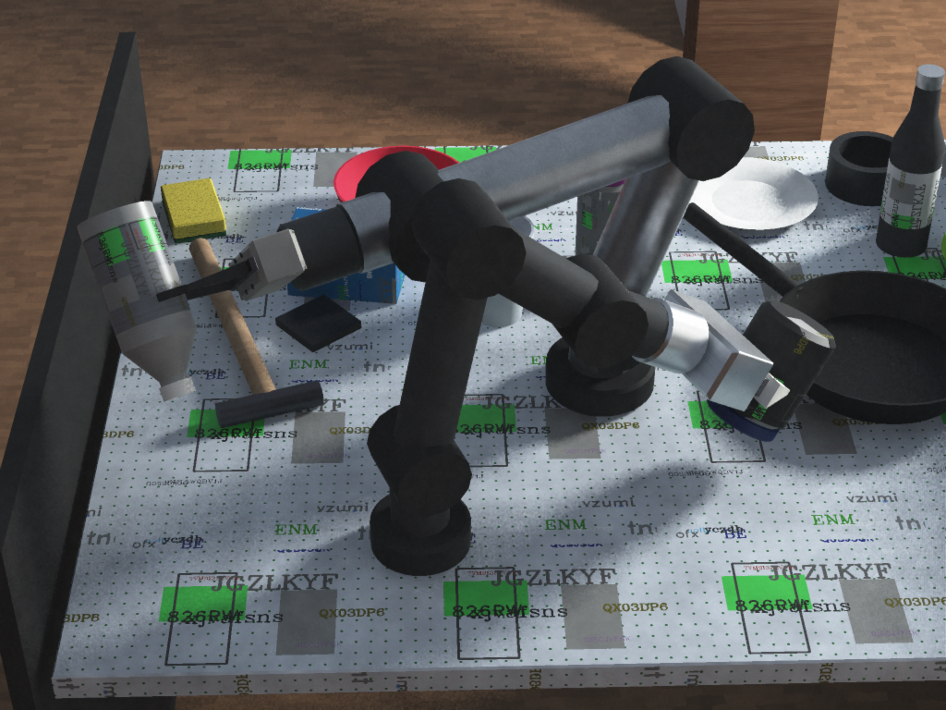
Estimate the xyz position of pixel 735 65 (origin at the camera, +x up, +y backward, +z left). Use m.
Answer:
(0.545, -3.408, -0.495)

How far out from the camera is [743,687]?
249.9 centimetres

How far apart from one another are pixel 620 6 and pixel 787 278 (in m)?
2.23

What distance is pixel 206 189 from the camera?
220.1cm

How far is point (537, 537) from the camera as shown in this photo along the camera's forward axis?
175.1 centimetres

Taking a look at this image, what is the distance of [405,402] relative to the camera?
1.63m

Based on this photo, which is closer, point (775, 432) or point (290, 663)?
point (290, 663)

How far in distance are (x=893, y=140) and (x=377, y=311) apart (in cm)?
62.0

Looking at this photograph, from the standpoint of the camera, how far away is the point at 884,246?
213.5 cm

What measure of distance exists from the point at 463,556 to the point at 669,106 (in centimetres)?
47.5

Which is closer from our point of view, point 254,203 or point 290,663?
point 290,663

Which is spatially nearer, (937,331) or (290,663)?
(290,663)

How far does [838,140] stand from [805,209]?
12.0 cm

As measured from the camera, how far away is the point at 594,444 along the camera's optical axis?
1.86 meters

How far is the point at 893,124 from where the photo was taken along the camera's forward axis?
371.0 cm

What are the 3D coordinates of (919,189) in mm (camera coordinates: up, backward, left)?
(190, -2072, -511)

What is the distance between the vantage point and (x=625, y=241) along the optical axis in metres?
1.81

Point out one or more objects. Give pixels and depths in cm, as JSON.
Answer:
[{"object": "pan", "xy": [867, 330], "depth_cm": 201.0}]
